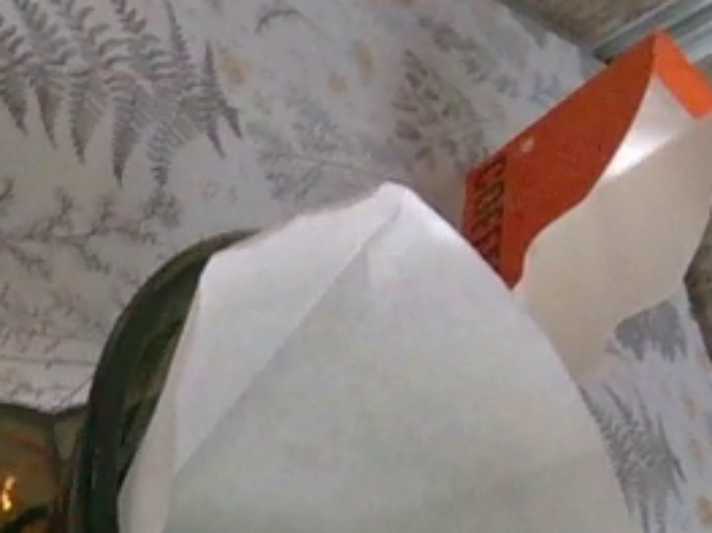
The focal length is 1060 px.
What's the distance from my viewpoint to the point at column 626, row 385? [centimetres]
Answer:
It's about 68.3 centimetres away.
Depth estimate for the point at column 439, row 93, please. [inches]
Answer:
About 25.2 inches.
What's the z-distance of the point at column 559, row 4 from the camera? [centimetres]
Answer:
87.2 centimetres.
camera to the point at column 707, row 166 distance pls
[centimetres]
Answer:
53.6 centimetres or so.
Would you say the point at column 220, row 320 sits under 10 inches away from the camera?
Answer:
Yes
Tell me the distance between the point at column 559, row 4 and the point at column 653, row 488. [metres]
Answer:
I'd say 0.399 metres.
